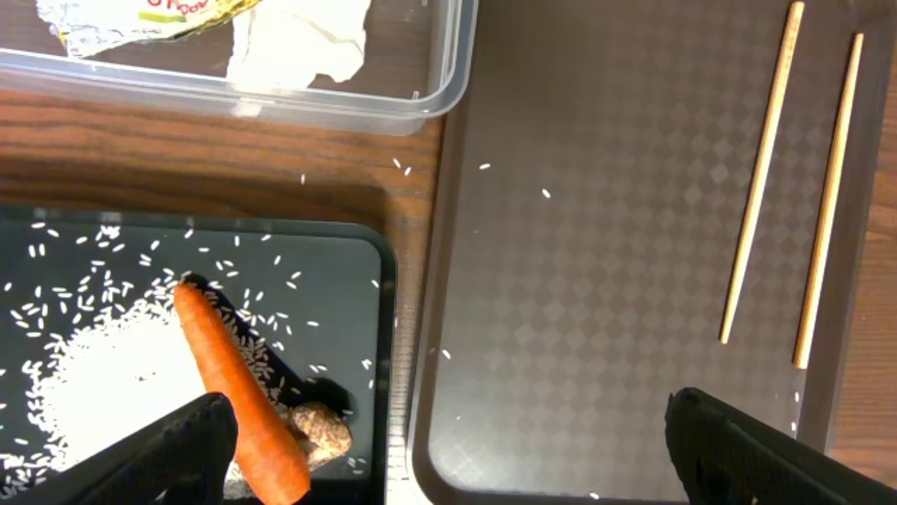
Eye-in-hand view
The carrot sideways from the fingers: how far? left by 9.5 cm
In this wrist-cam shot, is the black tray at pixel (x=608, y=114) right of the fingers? yes
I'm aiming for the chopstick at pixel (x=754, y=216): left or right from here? right
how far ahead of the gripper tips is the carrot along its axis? approximately 9.7 cm
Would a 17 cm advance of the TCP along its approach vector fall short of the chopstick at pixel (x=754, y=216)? yes
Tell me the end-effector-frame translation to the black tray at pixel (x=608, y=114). right by 10.5 cm / up by 2.2 cm / forward by 24.3 cm
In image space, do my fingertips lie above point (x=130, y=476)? yes
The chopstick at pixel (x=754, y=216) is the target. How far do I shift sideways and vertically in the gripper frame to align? right by 21.5 cm / down by 4.5 cm
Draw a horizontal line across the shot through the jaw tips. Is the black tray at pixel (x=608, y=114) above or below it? above
